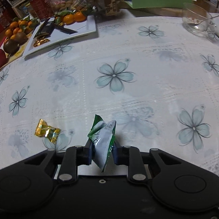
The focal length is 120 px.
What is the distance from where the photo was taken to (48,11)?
360 mm

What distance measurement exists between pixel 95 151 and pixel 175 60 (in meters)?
0.248

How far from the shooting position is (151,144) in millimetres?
186

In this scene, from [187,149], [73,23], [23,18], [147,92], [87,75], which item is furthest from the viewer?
[23,18]

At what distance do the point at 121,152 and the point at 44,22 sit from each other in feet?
1.674

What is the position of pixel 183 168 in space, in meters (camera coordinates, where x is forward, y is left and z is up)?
(0.058, -0.043, -0.034)

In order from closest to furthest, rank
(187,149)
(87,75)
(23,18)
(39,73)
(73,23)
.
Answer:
(187,149) < (87,75) < (39,73) < (73,23) < (23,18)

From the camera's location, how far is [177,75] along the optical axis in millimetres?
223

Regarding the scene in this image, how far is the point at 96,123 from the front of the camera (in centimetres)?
14.5

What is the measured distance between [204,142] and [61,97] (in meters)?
0.285

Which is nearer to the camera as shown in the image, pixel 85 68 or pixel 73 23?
pixel 85 68

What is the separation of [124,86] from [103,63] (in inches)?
2.93

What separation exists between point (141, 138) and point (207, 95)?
16.5 cm

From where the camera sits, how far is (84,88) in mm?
240

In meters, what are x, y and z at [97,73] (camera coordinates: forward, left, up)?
(0.249, 0.024, 0.073)

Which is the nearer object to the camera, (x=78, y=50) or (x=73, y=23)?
(x=78, y=50)

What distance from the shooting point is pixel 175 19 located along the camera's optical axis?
0.298 m

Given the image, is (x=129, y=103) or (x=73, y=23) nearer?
(x=129, y=103)

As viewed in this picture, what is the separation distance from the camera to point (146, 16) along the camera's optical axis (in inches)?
12.36

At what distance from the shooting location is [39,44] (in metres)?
0.318

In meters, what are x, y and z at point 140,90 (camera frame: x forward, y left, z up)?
(0.222, -0.056, 0.035)

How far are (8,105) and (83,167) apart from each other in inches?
10.52

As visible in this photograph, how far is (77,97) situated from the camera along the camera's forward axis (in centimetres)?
23.5
